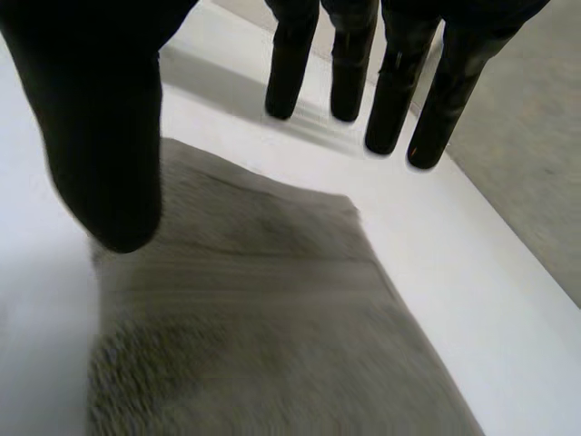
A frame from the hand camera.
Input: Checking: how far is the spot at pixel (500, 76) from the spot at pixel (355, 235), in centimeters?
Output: 56.3 cm
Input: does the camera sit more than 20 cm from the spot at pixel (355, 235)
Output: yes
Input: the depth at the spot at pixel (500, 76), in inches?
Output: 25.9 in
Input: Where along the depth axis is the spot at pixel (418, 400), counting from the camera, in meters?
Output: 0.216 m
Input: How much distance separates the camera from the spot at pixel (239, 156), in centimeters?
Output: 28.6 cm
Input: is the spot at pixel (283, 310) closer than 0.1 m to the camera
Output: no
